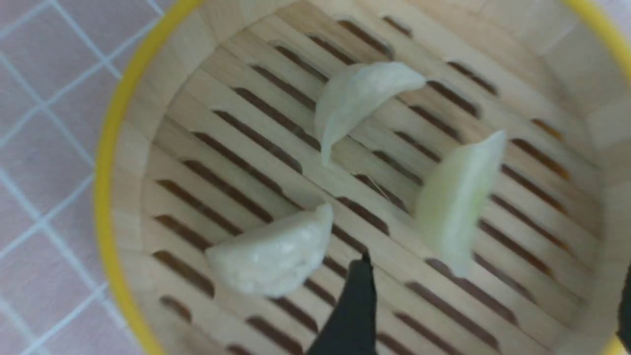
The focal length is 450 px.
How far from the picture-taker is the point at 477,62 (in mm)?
229

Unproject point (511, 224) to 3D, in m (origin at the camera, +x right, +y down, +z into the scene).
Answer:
(0.095, 0.020, 0.220)

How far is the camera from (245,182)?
0.217m

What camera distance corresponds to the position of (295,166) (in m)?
0.219

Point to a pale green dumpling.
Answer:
(458, 196)

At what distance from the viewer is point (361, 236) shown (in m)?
0.216

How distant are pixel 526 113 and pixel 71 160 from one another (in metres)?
0.229

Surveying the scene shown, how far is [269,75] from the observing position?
0.741ft

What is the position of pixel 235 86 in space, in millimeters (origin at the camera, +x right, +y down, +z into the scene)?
(-41, -49, 225)

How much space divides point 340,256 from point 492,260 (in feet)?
0.243

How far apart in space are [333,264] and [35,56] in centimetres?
18.4

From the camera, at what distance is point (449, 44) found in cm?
23.0

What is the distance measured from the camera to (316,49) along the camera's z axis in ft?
0.747

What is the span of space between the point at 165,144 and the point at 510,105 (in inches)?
6.81

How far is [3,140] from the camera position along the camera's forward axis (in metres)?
0.221
